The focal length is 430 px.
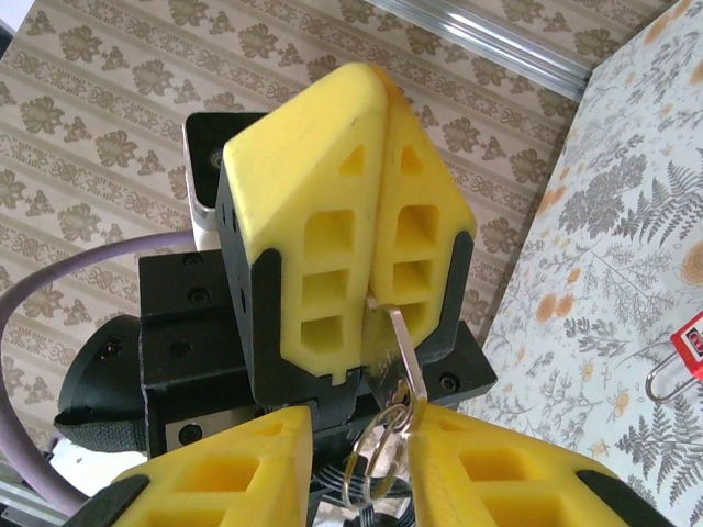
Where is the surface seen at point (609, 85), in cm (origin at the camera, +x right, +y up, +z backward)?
(38.3, 26.9, -63.9)

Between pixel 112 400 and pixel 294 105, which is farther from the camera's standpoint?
pixel 112 400

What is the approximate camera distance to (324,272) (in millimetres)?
90

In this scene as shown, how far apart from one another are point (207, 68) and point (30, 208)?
38.8 centimetres

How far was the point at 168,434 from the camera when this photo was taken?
0.370 feet

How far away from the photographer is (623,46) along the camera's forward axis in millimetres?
647

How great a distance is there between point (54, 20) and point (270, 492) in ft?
3.212

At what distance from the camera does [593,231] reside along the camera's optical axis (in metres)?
0.511

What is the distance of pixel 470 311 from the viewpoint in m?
0.765

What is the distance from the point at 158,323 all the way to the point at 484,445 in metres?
0.096

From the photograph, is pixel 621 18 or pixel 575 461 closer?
pixel 575 461

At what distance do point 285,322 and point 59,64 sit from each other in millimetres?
906

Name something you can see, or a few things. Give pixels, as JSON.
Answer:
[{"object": "thin wire key ring", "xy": [374, 462]}]

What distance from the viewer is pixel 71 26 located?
29.58 inches

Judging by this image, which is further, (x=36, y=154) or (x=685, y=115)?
(x=36, y=154)

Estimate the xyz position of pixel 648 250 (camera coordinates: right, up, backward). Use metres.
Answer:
(0.279, 0.012, -0.402)

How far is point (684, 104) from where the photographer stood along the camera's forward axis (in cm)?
44.4

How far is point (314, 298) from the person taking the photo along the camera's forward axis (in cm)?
8.8
